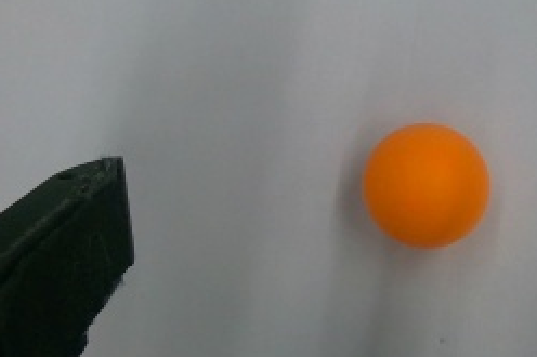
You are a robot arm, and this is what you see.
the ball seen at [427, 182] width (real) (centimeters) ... 4
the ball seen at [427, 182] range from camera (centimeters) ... 14
